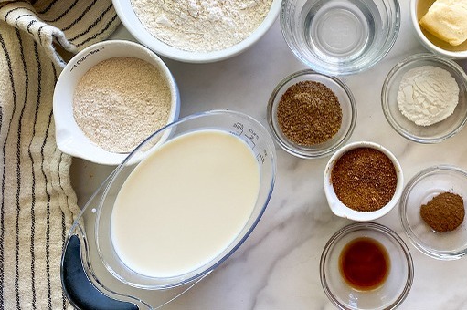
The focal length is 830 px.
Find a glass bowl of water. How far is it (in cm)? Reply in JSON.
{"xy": [340, 15], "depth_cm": 75.3}
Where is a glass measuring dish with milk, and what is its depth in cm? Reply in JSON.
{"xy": [179, 205], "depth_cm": 66.9}
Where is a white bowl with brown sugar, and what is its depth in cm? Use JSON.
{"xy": [112, 101], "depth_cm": 70.1}
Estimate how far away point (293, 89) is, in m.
0.730
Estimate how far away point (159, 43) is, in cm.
69.8
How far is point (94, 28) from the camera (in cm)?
72.7
